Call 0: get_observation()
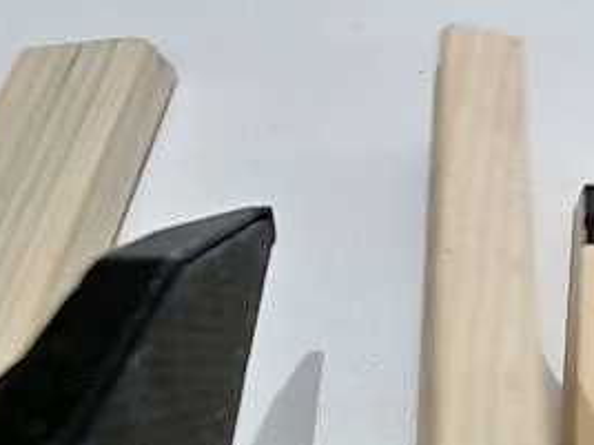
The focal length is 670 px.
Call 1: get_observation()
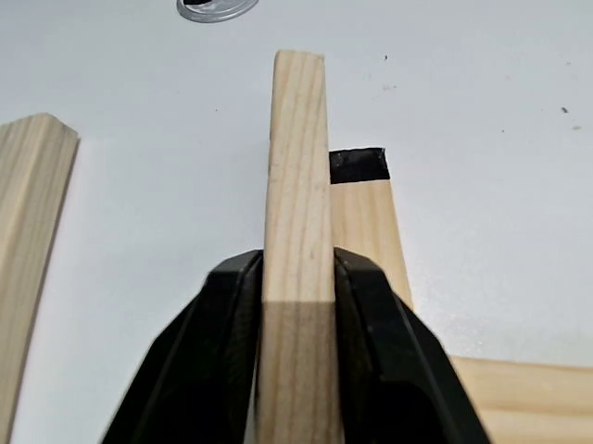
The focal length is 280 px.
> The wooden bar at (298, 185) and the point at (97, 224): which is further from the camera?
The point at (97, 224).
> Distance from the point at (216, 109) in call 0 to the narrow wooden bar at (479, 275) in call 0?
Roughly 3.6 inches.
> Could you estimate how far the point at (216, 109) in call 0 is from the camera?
Roughly 7.7 inches.
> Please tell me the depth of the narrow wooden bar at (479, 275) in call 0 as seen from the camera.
Roughly 5.6 inches.
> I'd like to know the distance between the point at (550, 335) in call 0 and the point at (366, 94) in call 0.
Roughly 3.3 inches.
